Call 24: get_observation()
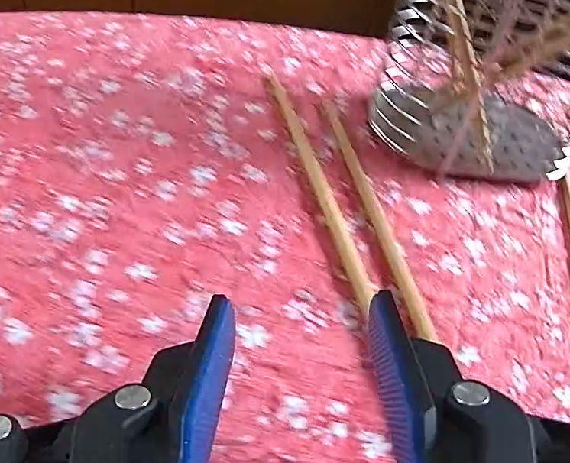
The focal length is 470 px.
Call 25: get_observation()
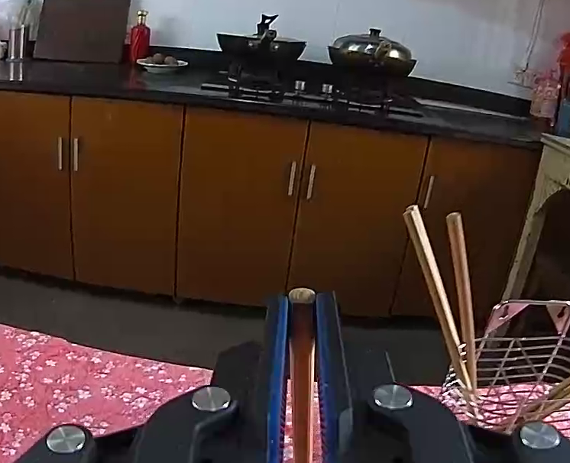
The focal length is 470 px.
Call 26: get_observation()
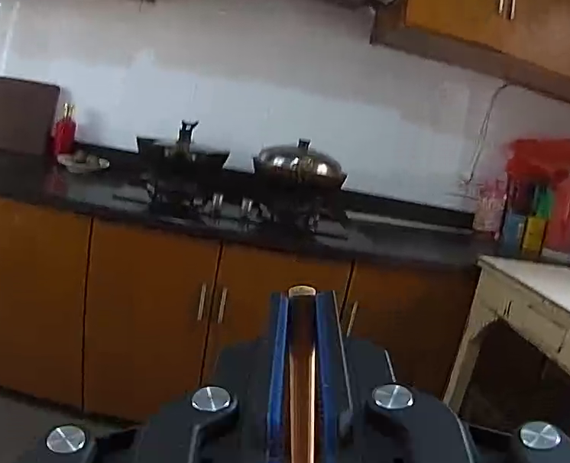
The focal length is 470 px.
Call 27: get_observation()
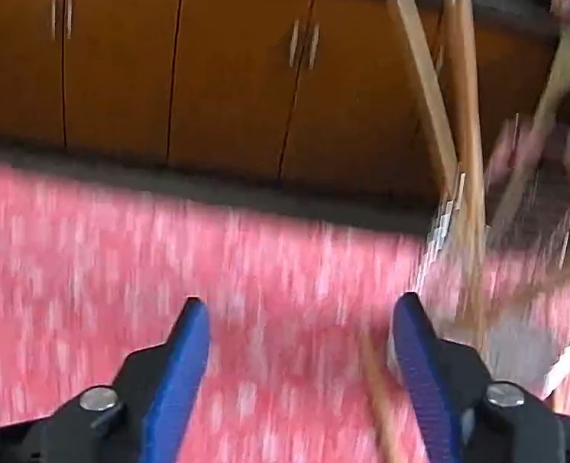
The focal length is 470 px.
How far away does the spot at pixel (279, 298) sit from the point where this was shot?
around 35.1 centimeters
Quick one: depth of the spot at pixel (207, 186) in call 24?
around 22.1 centimeters
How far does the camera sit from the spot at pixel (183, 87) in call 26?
around 167.3 centimeters
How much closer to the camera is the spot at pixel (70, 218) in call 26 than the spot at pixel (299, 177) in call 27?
31.4 centimeters
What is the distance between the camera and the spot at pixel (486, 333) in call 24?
around 18.8 centimeters
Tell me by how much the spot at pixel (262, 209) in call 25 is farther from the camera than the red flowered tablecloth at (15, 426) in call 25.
around 109.5 centimeters
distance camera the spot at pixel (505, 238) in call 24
around 22.8 centimeters
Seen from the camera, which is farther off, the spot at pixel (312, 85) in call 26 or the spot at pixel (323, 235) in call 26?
the spot at pixel (312, 85) in call 26
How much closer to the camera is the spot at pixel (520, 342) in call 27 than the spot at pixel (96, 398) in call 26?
99.8 centimeters
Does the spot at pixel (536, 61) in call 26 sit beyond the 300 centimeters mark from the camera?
no
